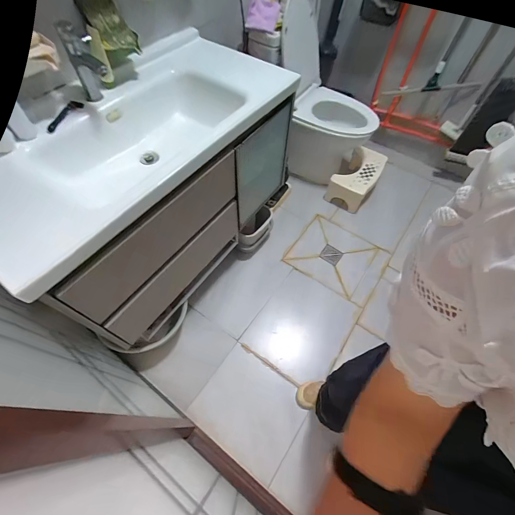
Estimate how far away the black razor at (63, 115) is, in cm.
75.9
